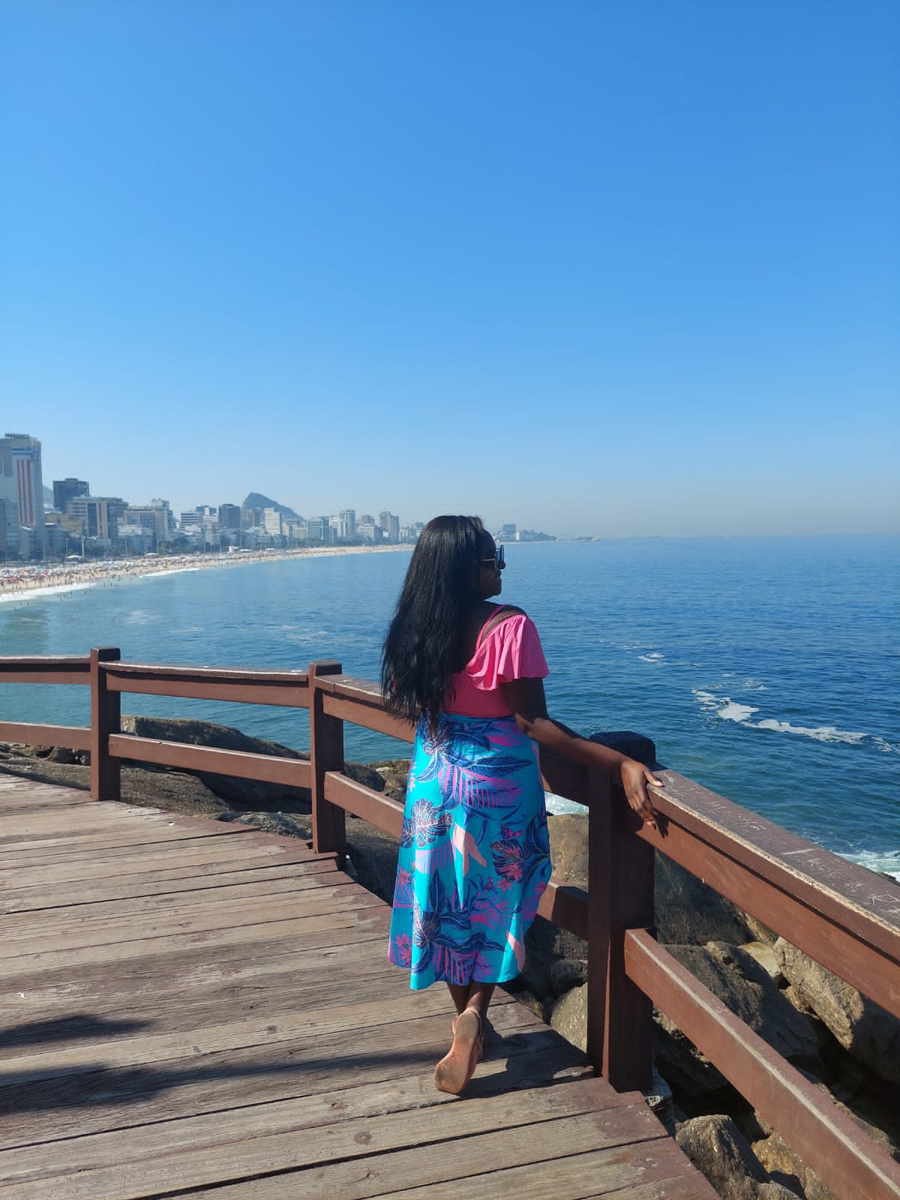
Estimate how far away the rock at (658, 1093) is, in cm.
268.9
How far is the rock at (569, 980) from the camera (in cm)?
511.7
